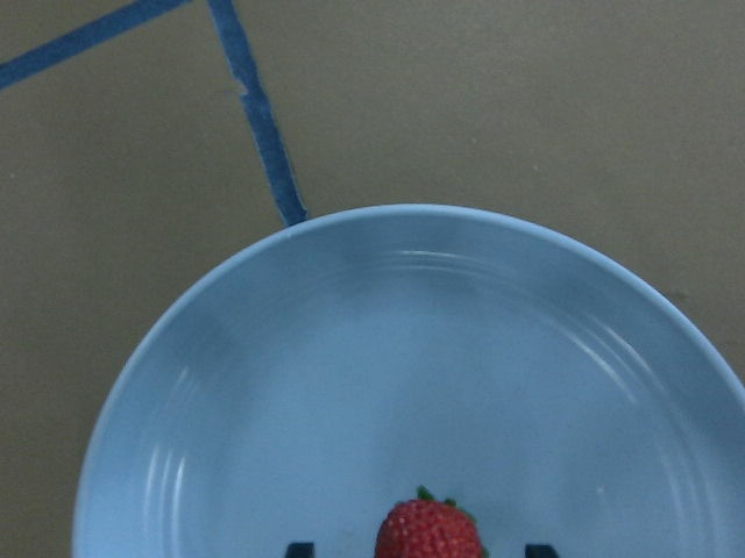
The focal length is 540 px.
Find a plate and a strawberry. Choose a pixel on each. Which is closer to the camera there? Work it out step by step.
Plate: at (378, 351), depth ≈ 17.4 cm
Strawberry: at (425, 528), depth ≈ 14.3 cm
Comparison: 14.3 < 17.4
Closer: strawberry
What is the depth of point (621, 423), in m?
0.162
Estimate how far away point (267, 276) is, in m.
0.163
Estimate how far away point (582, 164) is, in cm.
17.4
